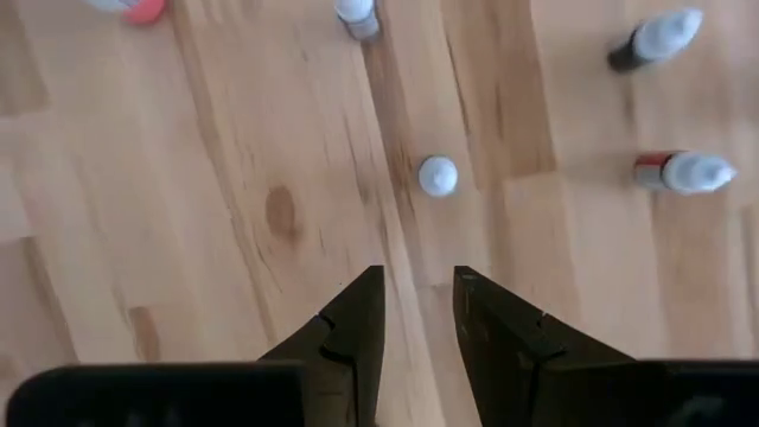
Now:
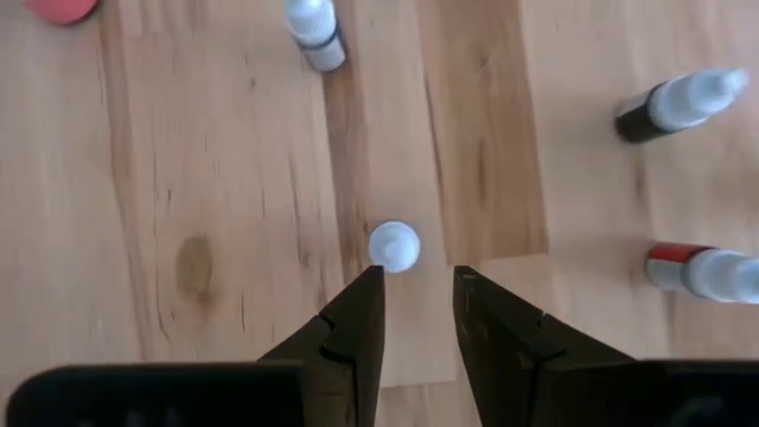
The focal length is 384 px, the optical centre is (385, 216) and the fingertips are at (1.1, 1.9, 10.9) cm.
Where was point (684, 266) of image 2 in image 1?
[662, 168]
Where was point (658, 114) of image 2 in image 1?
[639, 49]
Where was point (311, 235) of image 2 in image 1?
[367, 174]
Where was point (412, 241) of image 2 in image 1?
[451, 171]
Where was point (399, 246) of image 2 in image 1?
[442, 176]
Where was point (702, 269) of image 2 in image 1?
[673, 169]
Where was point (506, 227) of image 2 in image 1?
[522, 152]
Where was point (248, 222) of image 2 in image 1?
[316, 170]
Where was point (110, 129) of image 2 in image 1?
[196, 108]
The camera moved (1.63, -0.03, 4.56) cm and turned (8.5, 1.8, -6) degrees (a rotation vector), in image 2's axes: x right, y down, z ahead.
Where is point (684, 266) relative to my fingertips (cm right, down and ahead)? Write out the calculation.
In image 1: (662, 168)
Lens distortion: small
With the camera's turn undone = (662, 168) rotated by (-8.5, -1.8, 6) degrees = (644, 253)
Disparity in x = 644 - 684 = -40 px
Pixels from centre = 644 - 385 = 259 px
Depth = (focal length * move right - pixels from centre * move ahead) / disparity = (384 * 1.63 - 259 * 4.56) / (-40) = (625.92 - 1181.04) / (-40) = -555.12 / (-40) = 13.9 cm
Right of the camera ~ 11.0 cm
Down from the camera ~ 1.8 cm
From the fingertips = (right, down, depth) - fingertips = (11.0, 1.8, 13.9) - (1.1, 1.9, 10.9) = (9.9, -0.1, 3.0) cm
Between the fingers? no
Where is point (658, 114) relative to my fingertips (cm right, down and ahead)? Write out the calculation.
In image 1: (639, 49)
Lens distortion: small
With the camera's turn undone = (639, 49) rotated by (-8.5, -1.8, 6) degrees = (623, 140)
Disparity in x = 623 - 658 = -35 px
Pixels from centre = 623 - 385 = 238 px
Depth = (focal length * move right - pixels from centre * move ahead) / disparity = (384 * 1.63 - 238 * 4.56) / (-35) = (625.92 - 1085.28) / (-35) = -459.36 / (-35) = 13.1 cm
Right of the camera ~ 9.5 cm
Down from the camera ~ -3.5 cm
From the fingertips = (right, down, depth) - fingertips = (9.5, -3.5, 13.1) - (1.1, 1.9, 10.9) = (8.4, -5.4, 2.2) cm
Between the fingers? no
